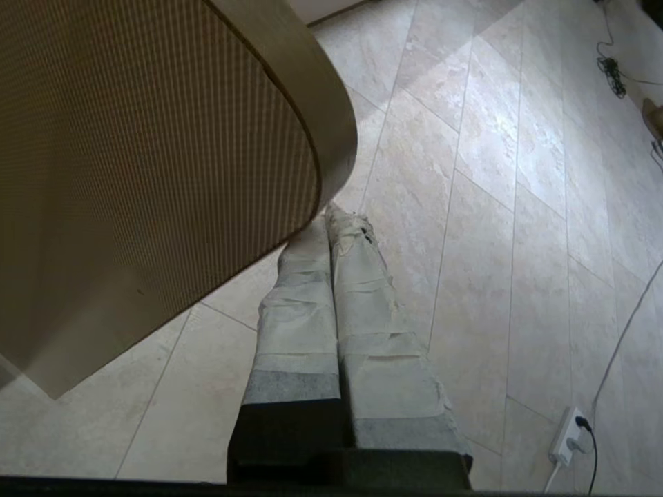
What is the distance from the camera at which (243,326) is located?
3.336 feet

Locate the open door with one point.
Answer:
(89,152)

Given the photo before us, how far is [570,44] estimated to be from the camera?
8.331 feet

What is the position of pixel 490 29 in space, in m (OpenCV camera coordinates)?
(0.727, -1.012, 2.111)

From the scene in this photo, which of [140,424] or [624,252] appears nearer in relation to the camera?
[140,424]

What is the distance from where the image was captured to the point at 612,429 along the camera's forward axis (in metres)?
1.489

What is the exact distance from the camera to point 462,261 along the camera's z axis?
1409mm

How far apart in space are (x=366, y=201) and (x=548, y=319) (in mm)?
730

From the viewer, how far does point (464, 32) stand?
1.964 m

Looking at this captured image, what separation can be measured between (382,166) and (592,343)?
94.5 cm

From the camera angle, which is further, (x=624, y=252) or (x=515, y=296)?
(x=624, y=252)

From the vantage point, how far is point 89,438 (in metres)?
0.777

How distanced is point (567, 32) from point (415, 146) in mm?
1722

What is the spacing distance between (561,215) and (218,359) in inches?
56.93

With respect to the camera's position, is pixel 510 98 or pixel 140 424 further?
pixel 510 98

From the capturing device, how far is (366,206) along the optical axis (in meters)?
1.302

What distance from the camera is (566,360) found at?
147.5cm

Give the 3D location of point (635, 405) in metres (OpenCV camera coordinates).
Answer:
(1.027, 0.534, 1.592)
